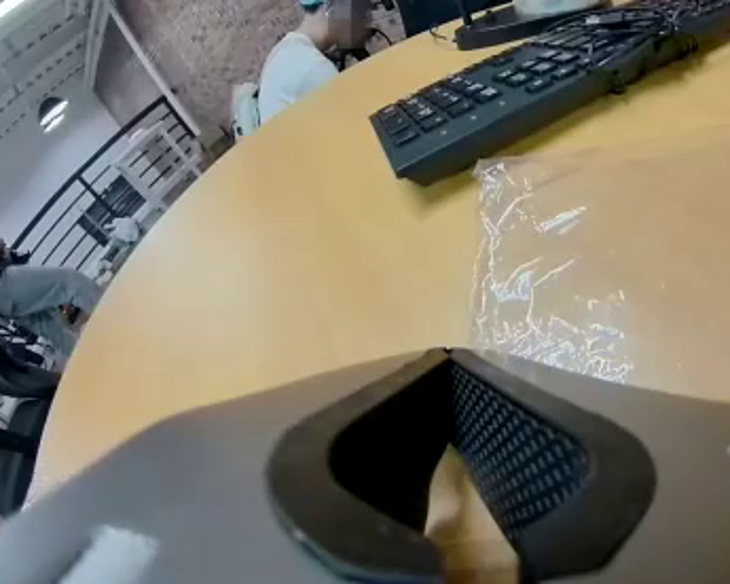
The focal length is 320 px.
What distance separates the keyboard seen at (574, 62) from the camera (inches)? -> 5.4 in or so.
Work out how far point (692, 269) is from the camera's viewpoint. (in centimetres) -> Looks like 7.9 cm.
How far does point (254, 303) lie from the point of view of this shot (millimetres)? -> Looks like 219 mm.
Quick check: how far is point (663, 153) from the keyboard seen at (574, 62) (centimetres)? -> That's roughly 8.9 cm.
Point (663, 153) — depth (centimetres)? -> 10.7 cm, roughly.
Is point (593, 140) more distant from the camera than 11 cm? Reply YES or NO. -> YES
